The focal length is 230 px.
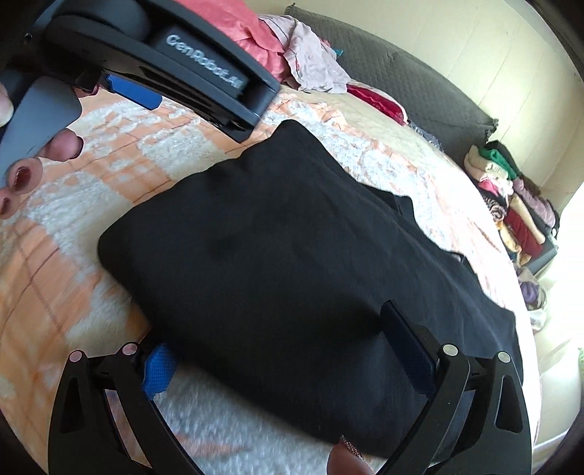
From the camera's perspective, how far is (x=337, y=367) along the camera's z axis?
83mm

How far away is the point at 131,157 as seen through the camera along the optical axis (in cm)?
14.4

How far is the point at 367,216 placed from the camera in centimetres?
15.9

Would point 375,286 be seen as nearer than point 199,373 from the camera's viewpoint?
No

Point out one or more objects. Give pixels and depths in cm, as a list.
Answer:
- garment [277,240]: 11.3 cm

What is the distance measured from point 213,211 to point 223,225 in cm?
1.1

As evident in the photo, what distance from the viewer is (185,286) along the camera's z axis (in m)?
0.083

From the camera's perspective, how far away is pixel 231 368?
0.073 meters

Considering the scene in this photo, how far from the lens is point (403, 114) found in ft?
3.741

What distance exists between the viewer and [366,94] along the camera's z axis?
1.173 m

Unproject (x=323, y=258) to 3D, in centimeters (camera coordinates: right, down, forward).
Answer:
(1.7, 1.0, 11.6)

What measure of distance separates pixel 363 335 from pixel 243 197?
9.9 cm

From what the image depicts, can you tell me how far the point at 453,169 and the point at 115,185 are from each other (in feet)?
4.553

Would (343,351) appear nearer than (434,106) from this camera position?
Yes

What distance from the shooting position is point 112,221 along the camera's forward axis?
0.105 m

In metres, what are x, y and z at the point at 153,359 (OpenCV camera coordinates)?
(-0.049, 0.043, 0.061)

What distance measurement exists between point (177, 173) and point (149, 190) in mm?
29

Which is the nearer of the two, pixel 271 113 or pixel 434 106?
pixel 271 113
